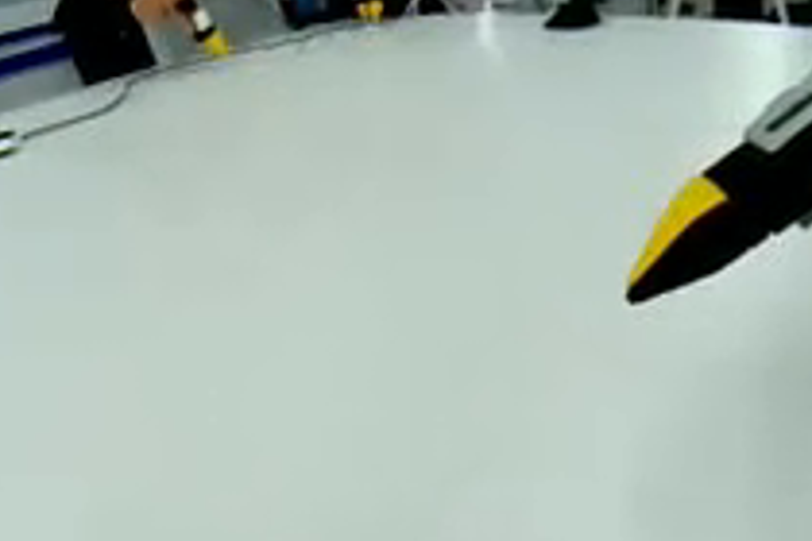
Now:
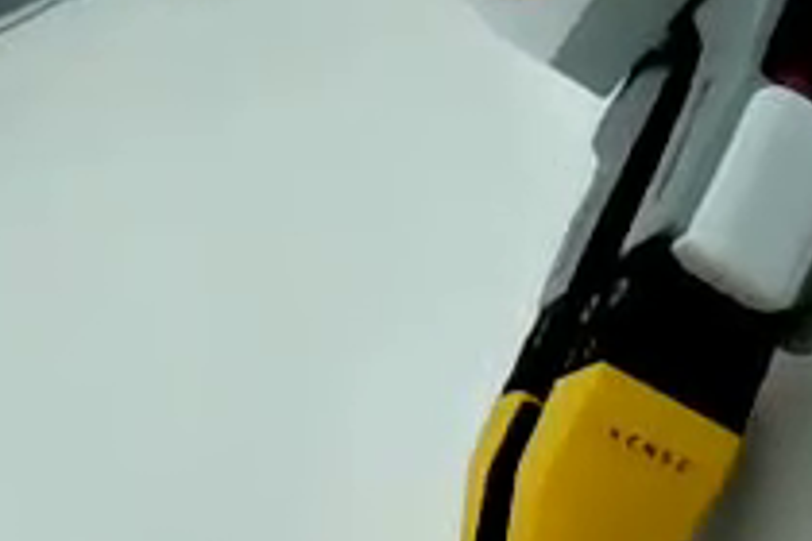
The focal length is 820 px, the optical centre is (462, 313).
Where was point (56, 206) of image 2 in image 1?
[241, 263]
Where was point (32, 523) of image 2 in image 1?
[197, 529]
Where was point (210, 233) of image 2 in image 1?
[381, 321]
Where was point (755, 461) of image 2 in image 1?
out of view
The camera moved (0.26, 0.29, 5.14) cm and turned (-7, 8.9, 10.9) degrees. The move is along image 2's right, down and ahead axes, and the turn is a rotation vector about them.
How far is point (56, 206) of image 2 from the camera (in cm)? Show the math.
In image 1: (241, 263)
Lens distortion: too large to triangulate
Depth ~ 37.9 cm
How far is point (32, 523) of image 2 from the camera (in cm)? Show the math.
In image 1: (197, 529)
Lens distortion: too large to triangulate
Depth ~ 19.5 cm
